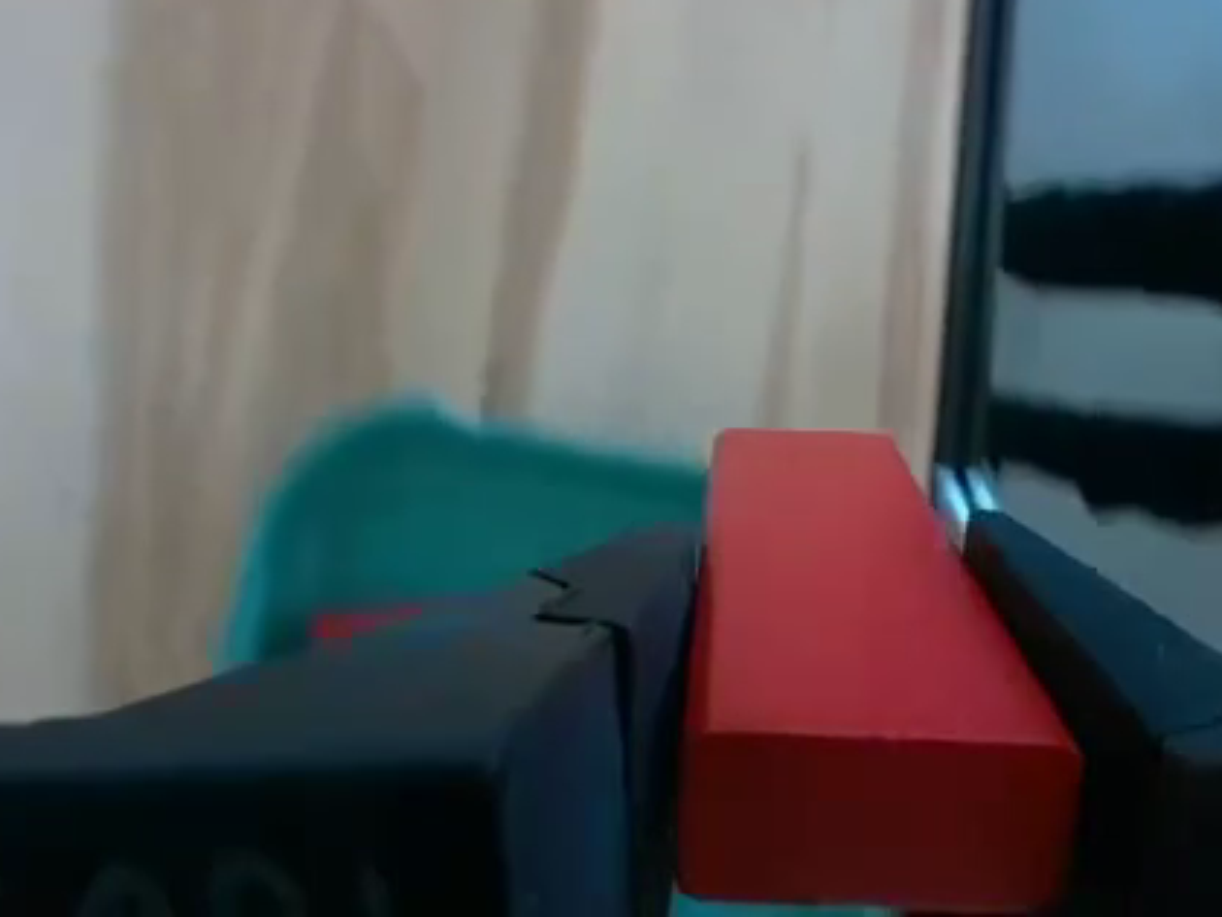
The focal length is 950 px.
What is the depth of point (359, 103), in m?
0.226
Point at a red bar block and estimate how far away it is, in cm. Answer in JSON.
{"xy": [853, 656], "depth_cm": 7.8}
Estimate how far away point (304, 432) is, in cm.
22.0
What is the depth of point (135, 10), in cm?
20.4
